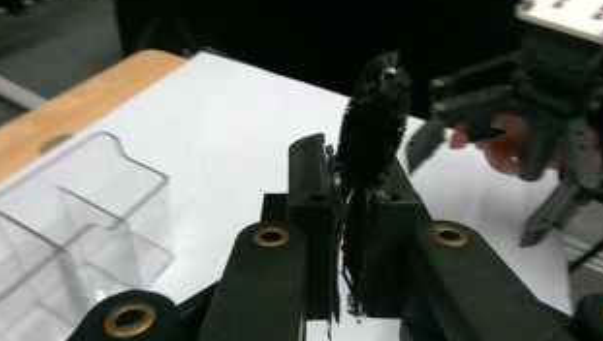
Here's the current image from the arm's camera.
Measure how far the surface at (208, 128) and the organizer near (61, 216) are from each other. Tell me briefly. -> About 22.4 centimetres.
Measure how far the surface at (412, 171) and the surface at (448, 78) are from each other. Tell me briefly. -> About 7.4 centimetres.
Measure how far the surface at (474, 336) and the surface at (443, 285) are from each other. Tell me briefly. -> About 1.0 centimetres.
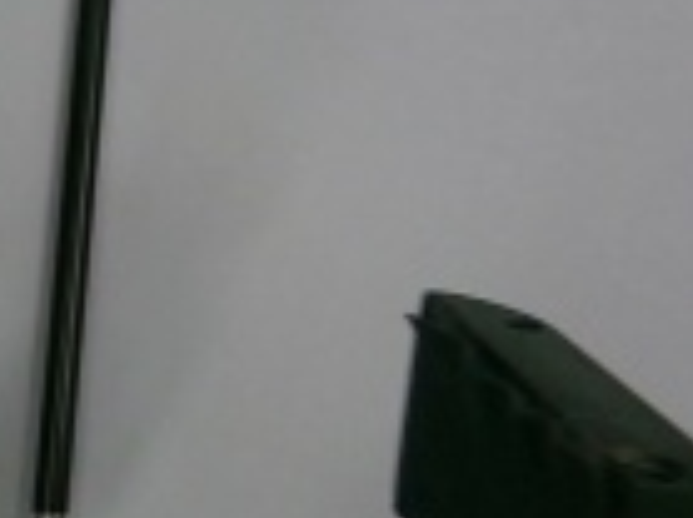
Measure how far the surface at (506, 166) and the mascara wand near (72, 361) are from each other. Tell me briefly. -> About 8.4 centimetres.
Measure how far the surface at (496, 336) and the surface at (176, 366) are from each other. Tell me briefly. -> About 8.9 centimetres.
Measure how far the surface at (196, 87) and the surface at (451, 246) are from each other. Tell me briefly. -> About 5.2 centimetres.
